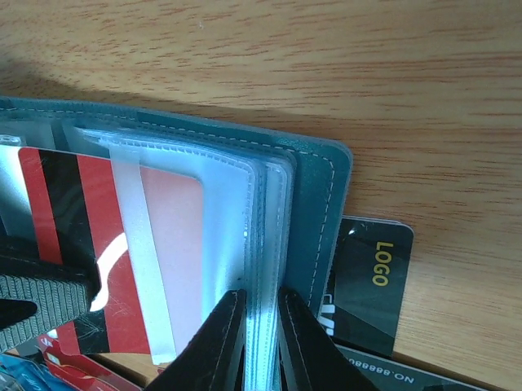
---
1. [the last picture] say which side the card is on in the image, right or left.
Right
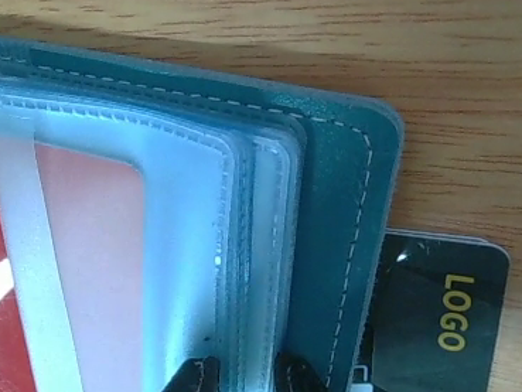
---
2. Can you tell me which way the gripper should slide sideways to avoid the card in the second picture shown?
Left
